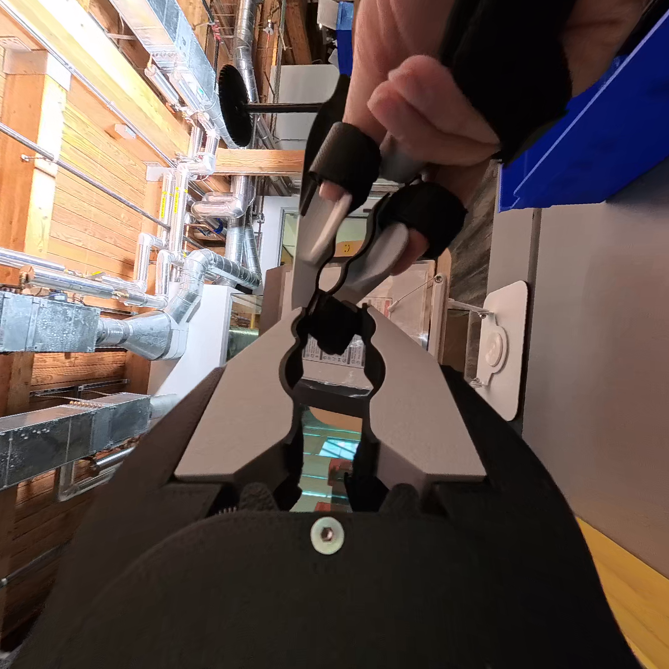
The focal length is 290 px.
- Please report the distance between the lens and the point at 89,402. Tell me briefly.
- Around 2153 mm.
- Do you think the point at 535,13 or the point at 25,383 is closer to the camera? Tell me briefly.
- That would be the point at 535,13.
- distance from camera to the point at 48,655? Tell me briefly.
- Close to 41 mm.
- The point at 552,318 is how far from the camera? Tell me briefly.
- 377 mm or so.
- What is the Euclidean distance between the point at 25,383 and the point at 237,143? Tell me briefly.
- Just about 2088 mm.
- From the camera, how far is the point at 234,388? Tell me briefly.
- I'd say 87 mm.
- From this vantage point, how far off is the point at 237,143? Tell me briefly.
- Around 1854 mm.
